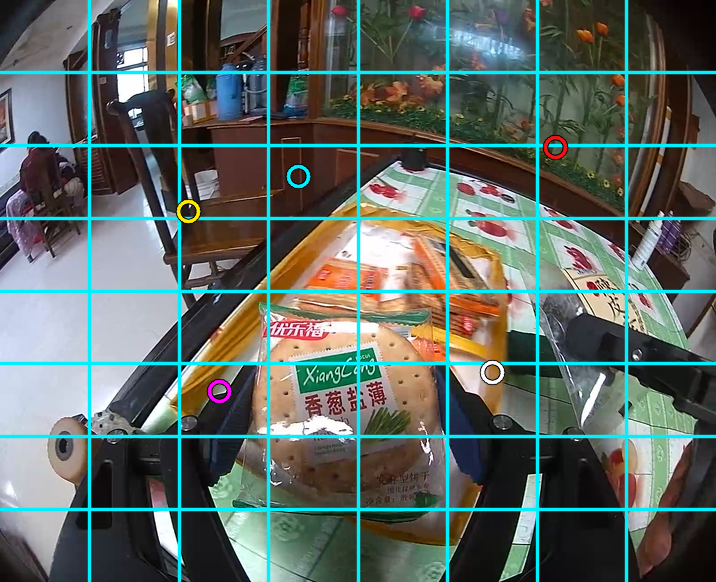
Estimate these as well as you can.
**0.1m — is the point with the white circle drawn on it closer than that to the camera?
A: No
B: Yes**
A

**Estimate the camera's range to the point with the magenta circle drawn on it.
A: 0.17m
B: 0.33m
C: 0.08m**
A

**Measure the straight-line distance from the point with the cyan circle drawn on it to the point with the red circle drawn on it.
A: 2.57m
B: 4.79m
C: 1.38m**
C

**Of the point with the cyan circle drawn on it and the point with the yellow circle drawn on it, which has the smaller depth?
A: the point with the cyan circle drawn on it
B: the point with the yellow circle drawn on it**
B

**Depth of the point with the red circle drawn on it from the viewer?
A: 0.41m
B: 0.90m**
B

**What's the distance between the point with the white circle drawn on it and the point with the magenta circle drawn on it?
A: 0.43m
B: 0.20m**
B

